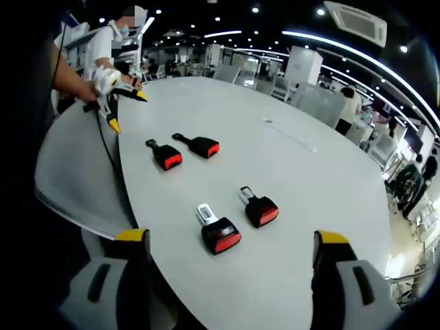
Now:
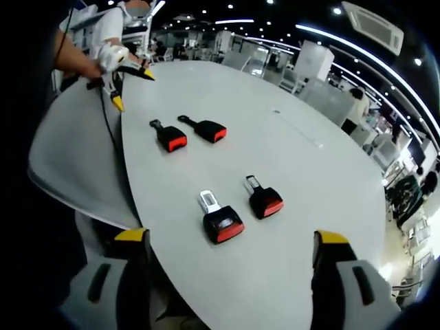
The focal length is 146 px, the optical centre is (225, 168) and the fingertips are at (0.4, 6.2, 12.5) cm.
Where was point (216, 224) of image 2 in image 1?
[213, 235]
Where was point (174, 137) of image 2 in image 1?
[170, 155]
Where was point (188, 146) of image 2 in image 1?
[183, 163]
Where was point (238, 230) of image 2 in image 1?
[235, 240]
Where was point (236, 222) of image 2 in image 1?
[232, 232]
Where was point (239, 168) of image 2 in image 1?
[233, 179]
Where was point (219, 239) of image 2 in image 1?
[218, 249]
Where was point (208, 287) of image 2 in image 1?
[209, 295]
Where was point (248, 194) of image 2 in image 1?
[243, 204]
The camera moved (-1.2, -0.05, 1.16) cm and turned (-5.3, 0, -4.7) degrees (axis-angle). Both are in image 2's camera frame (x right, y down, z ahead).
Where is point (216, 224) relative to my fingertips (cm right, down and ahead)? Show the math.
In image 1: (213, 235)
Lens distortion: small
Corrected for the turn = (213, 235) rotated by (5.3, 0, 4.7) degrees = (209, 218)
Disparity in x = 209 - 216 = -7 px, too small to triangulate
Depth ≈ 19.1 cm
Right of the camera ≈ -1.3 cm
Down from the camera ≈ 7.8 cm
From the fingertips = (right, down, depth) - fingertips = (-1.3, 7.8, 19.1) - (0.4, 6.2, 12.5) = (-1.7, 1.6, 6.6) cm
Would closing now pinch that exact spot? no
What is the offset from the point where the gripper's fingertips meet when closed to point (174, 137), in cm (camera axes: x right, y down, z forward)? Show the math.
In image 1: (170, 155)
Lens distortion: small
Corrected for the turn = (170, 155) rotated by (5.3, 0, 4.7) degrees = (171, 137)
Disparity in x = 171 - 174 = -3 px, too small to triangulate
Depth ≈ 29.0 cm
Right of the camera ≈ -10.6 cm
Down from the camera ≈ -6.6 cm
From the fingertips = (right, down, depth) - fingertips = (-10.6, -6.6, 29.0) - (0.4, 6.2, 12.5) = (-11.0, -12.8, 16.5) cm
Would closing now pinch that exact spot? no
